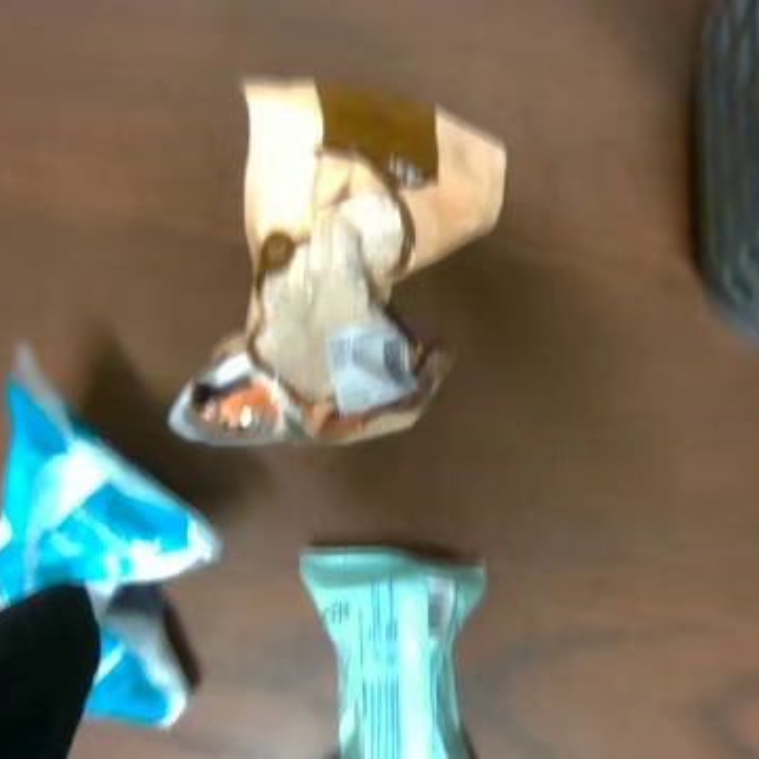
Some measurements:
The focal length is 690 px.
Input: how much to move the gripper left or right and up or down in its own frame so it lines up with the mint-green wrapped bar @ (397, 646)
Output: left: 0.9cm, down: 15.5cm
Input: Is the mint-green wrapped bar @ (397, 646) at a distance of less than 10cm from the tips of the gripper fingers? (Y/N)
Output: N
